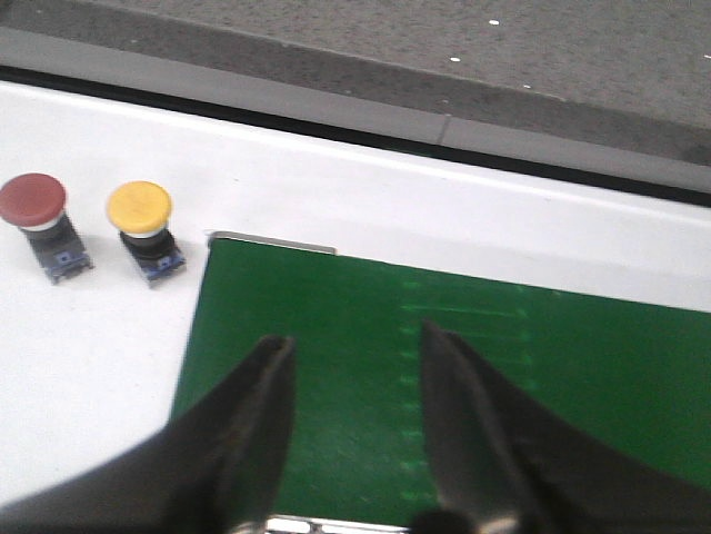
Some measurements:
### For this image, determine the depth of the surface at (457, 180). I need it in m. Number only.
0.486

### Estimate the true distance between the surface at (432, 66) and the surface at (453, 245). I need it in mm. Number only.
141

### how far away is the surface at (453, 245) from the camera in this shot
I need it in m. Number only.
0.446

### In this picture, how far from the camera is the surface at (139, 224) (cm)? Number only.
33.1

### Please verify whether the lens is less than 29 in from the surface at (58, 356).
yes

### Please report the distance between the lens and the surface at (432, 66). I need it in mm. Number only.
418

